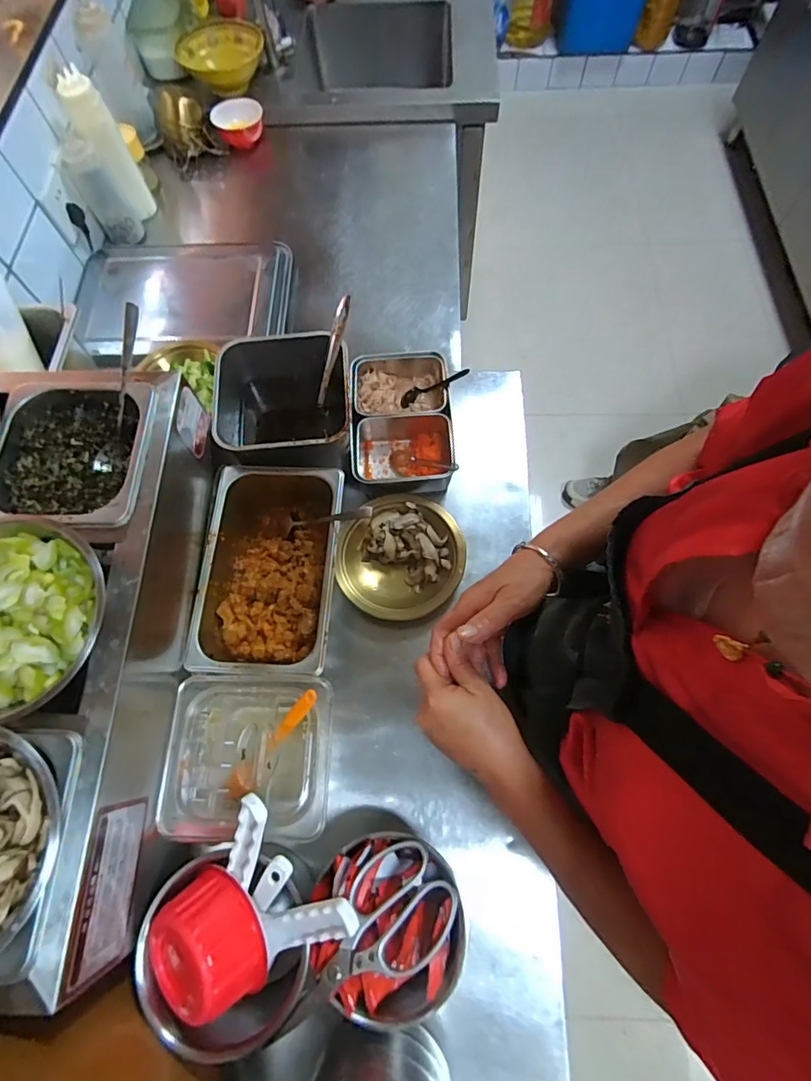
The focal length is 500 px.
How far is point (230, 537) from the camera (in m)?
0.610
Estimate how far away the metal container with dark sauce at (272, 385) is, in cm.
72.8
